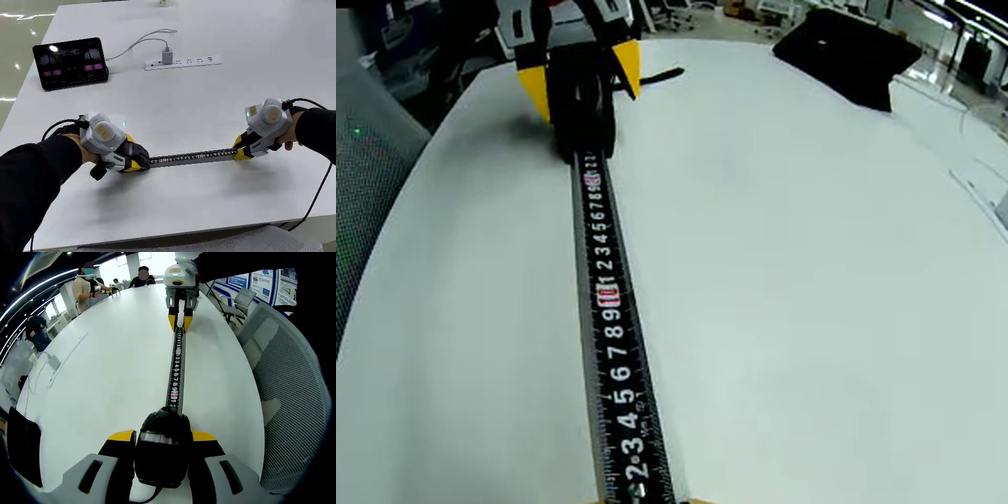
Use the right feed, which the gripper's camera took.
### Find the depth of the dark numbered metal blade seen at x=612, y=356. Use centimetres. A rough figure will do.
The dark numbered metal blade seen at x=612, y=356 sits about 14 centimetres away.

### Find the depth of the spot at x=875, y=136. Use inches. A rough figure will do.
It's roughly 13 inches from the lens.

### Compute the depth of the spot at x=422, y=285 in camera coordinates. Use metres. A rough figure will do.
I'd estimate 0.18 metres.

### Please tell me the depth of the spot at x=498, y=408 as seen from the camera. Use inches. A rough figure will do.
The camera is 5 inches from the spot at x=498, y=408.

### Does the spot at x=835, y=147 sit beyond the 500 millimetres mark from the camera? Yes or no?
no

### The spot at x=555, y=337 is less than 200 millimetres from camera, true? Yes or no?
yes

